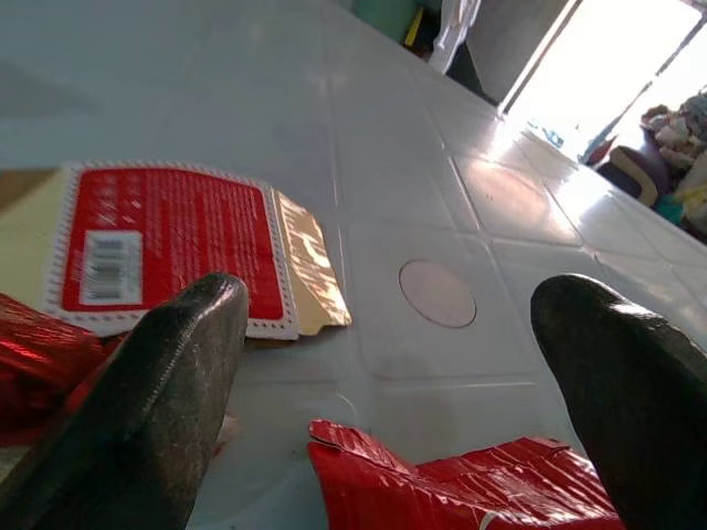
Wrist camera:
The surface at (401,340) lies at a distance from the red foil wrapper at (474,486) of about seven centimetres.
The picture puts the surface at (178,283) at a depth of fifteen centimetres.
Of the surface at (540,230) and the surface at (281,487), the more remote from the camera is the surface at (540,230).
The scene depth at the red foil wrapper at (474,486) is sixteen centimetres.
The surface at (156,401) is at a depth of six centimetres.
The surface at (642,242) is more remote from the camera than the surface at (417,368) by twenty-five centimetres.
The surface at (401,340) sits twenty-two centimetres from the camera.
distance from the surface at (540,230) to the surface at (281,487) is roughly thirty-one centimetres
